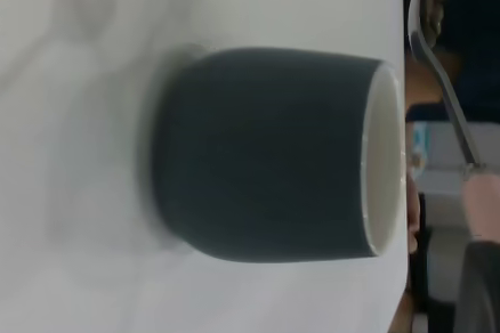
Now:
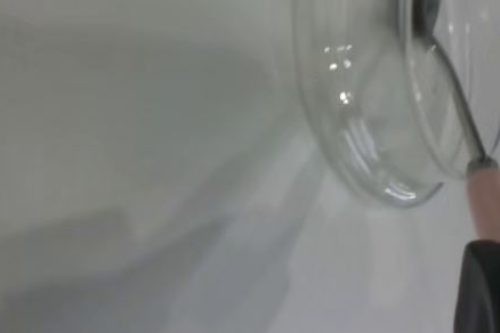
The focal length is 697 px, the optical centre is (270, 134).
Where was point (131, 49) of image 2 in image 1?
out of view
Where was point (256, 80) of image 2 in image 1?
out of view
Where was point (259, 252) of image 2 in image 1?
out of view
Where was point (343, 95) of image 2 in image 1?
out of view
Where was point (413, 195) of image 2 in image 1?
out of view
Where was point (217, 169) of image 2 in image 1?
out of view
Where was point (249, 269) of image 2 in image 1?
out of view
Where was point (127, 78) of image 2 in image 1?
out of view
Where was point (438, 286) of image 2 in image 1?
out of view
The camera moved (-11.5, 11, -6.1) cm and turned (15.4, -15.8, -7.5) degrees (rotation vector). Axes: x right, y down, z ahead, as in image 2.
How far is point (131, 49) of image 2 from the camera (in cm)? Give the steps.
Same point in image 1: out of view, so can't triangulate
Depth by eye ≈ 12.6 cm
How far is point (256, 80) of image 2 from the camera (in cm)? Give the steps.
Same point in image 1: out of view, so can't triangulate
Depth by eye ≈ 15.4 cm
